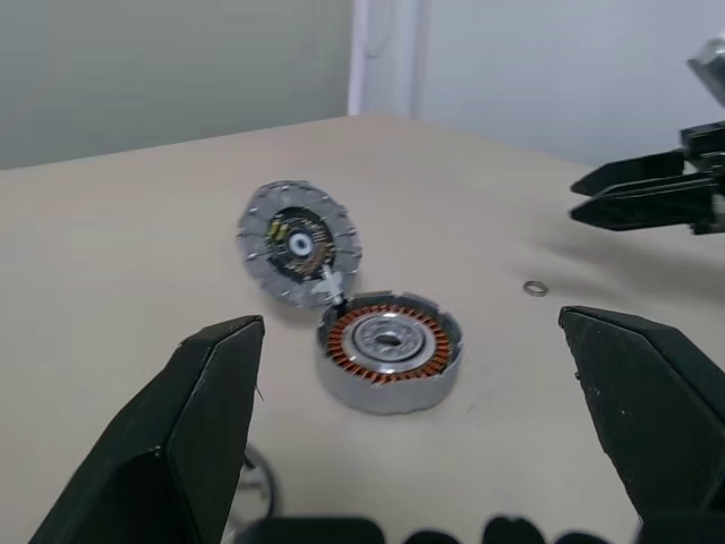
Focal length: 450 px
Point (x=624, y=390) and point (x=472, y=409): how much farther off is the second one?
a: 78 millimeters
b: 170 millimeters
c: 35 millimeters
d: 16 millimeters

b: 170 millimeters

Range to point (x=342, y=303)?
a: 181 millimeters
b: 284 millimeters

b: 284 millimeters

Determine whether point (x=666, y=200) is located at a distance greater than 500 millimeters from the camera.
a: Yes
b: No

b: No

